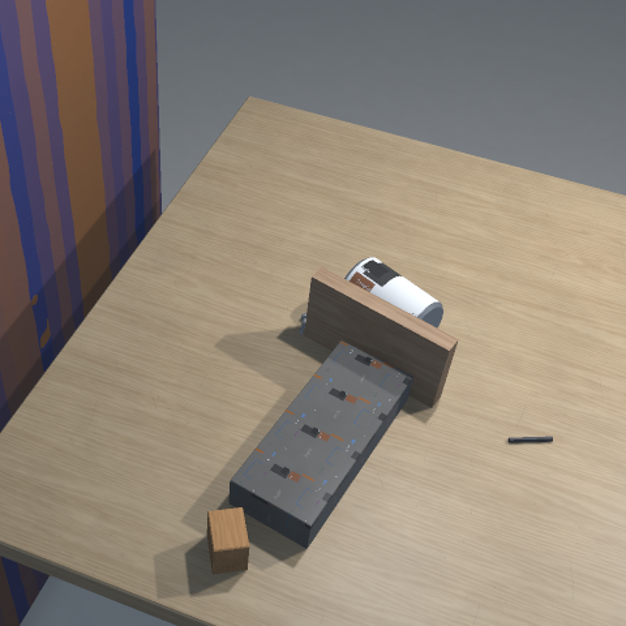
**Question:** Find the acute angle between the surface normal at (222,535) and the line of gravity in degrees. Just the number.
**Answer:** 0

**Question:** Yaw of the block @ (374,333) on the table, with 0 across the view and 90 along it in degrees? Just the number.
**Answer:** 34

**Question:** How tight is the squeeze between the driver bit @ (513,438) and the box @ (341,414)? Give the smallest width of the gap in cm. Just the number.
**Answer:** 12

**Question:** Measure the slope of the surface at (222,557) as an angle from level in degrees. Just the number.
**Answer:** 89

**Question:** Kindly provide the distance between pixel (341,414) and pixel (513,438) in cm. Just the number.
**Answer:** 20

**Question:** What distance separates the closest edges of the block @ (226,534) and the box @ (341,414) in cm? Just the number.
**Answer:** 2

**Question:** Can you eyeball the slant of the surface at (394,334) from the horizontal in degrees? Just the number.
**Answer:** 90

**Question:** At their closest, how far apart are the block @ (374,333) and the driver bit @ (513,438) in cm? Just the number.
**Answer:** 9

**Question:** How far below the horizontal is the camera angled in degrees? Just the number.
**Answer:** 45

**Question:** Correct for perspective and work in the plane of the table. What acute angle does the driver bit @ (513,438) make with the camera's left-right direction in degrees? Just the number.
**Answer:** 6

